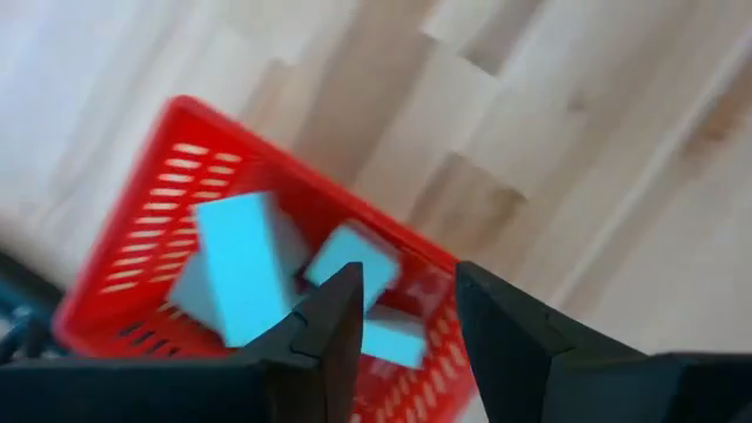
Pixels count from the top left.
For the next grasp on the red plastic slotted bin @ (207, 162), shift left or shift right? I'd say left.
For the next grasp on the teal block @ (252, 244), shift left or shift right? I'd say left.
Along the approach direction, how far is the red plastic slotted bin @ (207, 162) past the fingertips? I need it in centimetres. The red plastic slotted bin @ (207, 162) is 7.0 cm ahead.
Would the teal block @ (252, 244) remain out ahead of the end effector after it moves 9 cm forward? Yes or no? no
